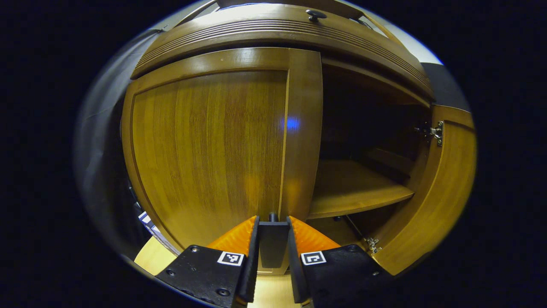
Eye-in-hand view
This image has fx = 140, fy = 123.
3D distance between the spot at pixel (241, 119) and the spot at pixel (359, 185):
23.1 cm.
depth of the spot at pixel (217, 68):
9.2 cm.
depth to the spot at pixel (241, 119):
11.0 cm.
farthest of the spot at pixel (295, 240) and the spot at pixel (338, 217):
The spot at pixel (338, 217).
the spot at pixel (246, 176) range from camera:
12.6 cm.
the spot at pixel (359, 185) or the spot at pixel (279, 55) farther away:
The spot at pixel (359, 185).
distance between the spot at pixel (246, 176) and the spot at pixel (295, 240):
7.9 cm.
